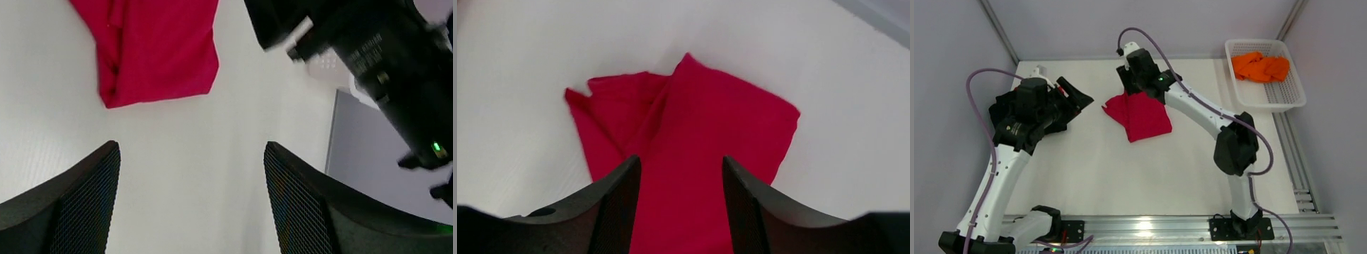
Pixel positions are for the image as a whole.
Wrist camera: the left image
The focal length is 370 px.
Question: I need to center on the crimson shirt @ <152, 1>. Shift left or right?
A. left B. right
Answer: A

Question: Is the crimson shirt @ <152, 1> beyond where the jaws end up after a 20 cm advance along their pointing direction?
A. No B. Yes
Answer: B

